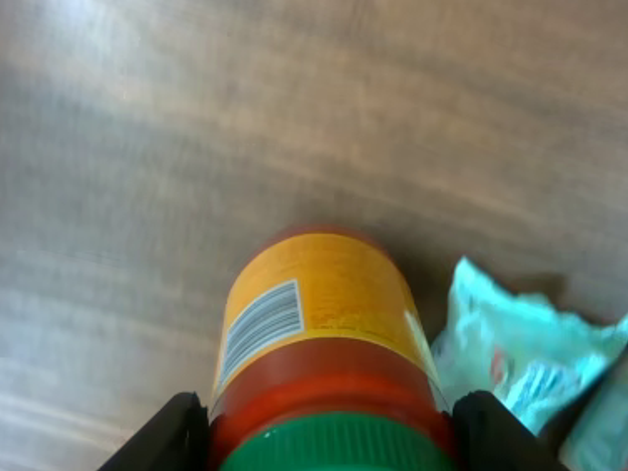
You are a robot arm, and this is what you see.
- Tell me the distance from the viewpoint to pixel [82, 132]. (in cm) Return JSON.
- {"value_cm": 21.7}
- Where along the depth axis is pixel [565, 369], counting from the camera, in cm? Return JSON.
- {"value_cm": 21.0}
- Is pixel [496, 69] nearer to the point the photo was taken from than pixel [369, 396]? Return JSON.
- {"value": false}
